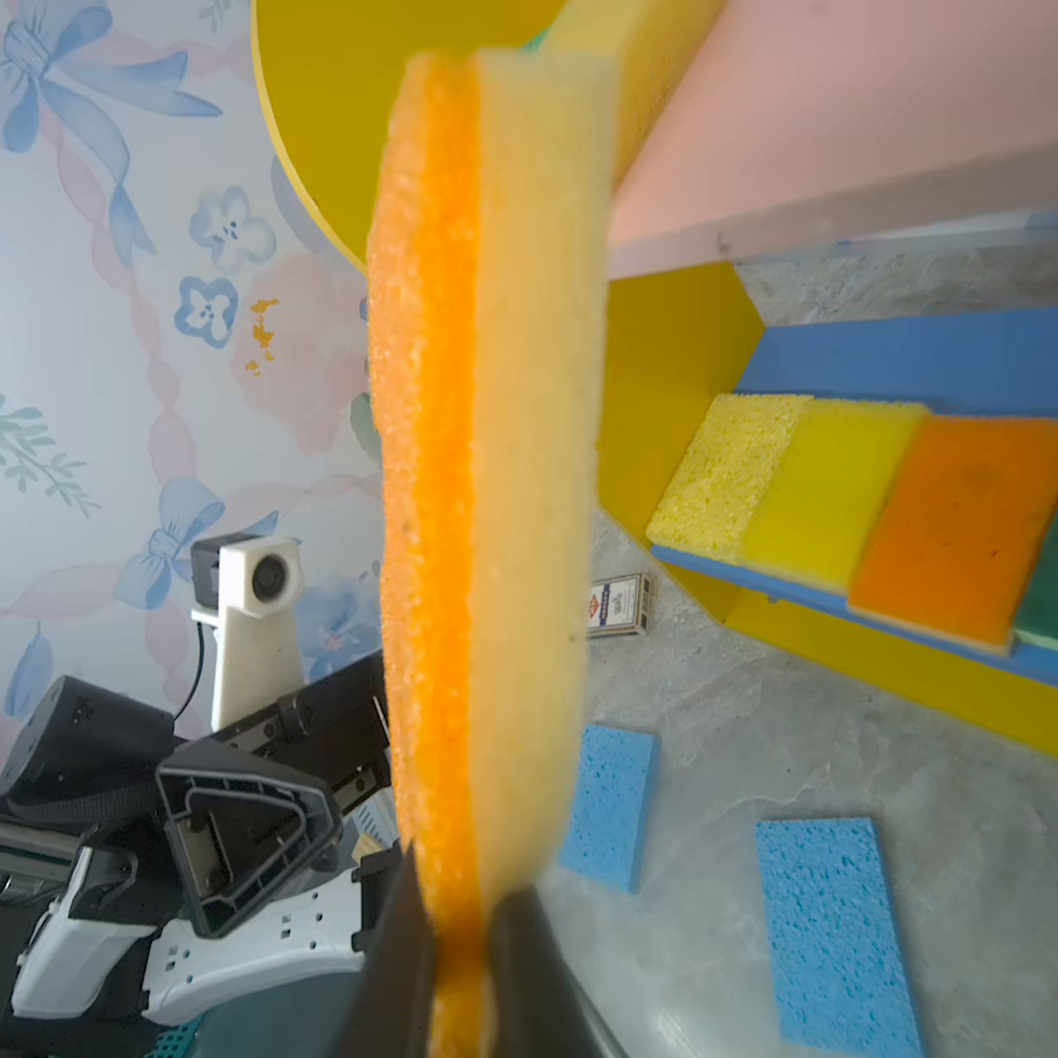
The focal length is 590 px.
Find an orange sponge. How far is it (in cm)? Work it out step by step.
Pixel: (987, 472)
Edge pixels: (926, 631), (1001, 418)
Size in pixels = √((1001 − 926)² + (631 − 418)²) = 226 px
Real size ≈ 11.5 cm
Depth = focal length × real size ÷ size in pixels = 590 × 11.5 ÷ 226 = 30.0 cm
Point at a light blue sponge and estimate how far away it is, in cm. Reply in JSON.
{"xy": [839, 979], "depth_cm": 36.4}
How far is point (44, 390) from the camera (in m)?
0.529
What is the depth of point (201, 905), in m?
0.216
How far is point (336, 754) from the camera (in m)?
0.297
